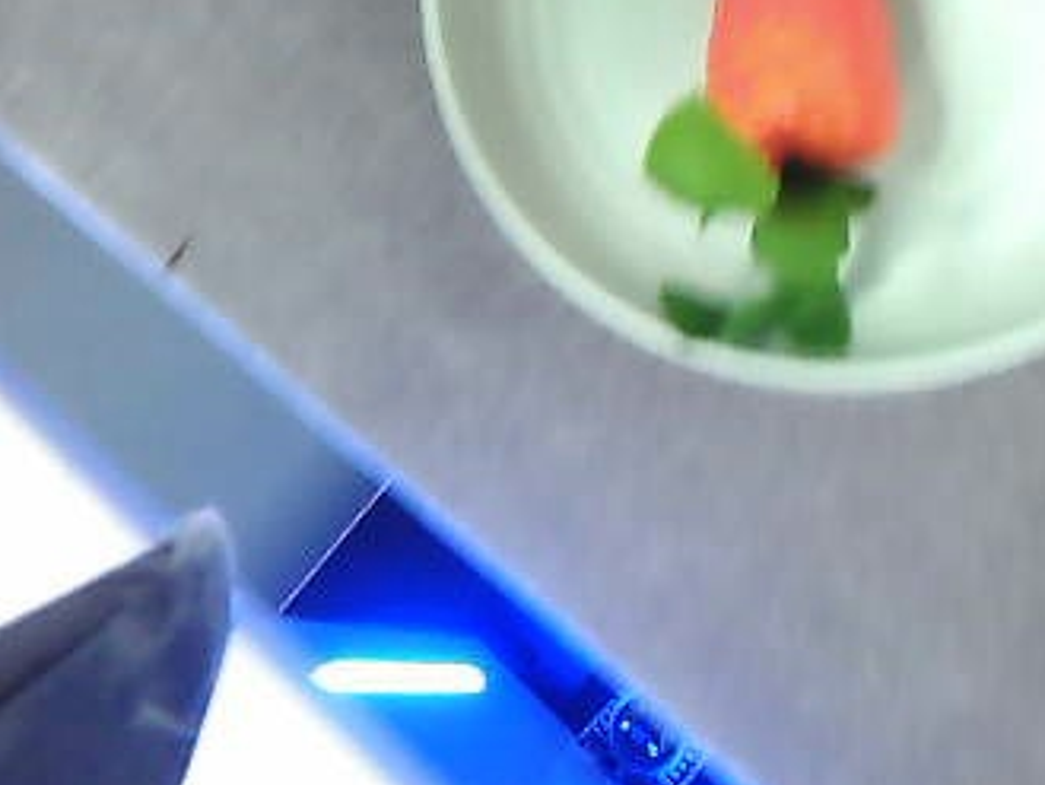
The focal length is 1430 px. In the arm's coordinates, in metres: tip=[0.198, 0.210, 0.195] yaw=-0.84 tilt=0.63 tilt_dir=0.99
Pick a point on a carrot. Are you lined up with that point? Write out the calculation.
Carrot: pixel (805, 71)
Spot straight below the gripper: (878, 600)
Gap right in the image ≈ -0.010 m
Gap up in the image ≈ 0.101 m
Image right, in the arm's axes = (cos(yaw), sin(yaw)) = (cos(-0.84), sin(-0.84)) = (0.667, -0.745)
Image up, in the arm's axes = (-sin(yaw), cos(yaw)) = (0.745, 0.667)
Move = gap right × image right + gap up × image up = -0.010 × (0.667, -0.745) + 0.101 × (0.745, 0.667) = (0.069, 0.075) m
New position = tip + move = (0.198, 0.210) + (0.069, 0.075) = (0.267, 0.285) m
Distance to move = √(0.069² + 0.075²) = 0.102 m
Lined up (within 0.02 m)? 0.102 ≥ 0.02, so no
